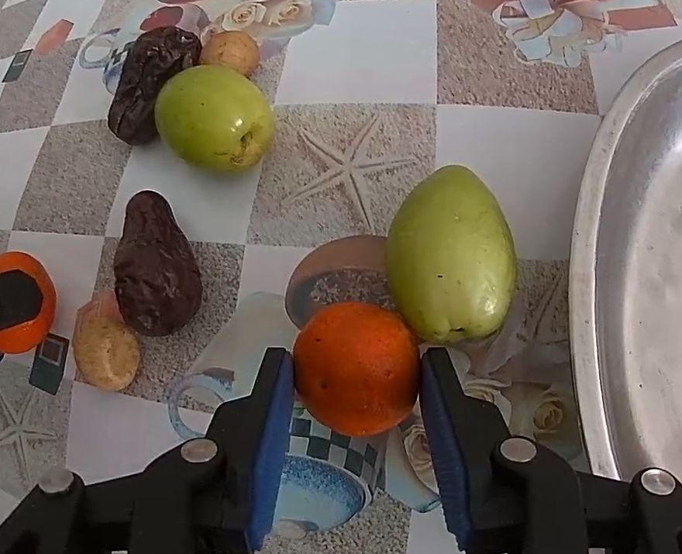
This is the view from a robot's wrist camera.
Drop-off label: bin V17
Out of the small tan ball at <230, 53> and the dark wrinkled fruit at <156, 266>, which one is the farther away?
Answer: small tan ball
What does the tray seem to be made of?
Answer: It seems to be made of metal.
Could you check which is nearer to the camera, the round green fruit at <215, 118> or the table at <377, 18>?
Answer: round green fruit
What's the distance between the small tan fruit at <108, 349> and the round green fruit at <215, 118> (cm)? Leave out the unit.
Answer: 9
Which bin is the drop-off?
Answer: The drop-off is bin V17.
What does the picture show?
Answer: It shows a gripper at an orange fruit, with green, dark brown and tan items on a patterned tablecloth beside a metal tray.
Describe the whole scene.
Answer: A gripper with black and blue jaws is at an orange round fruit over a checkered, patterned tablecloth. Two green fruits, two dark wrinkled items and two small tan items lie around it. A silvery tray is partly visible on the right, and an orange object with a black patch is at the left edge.
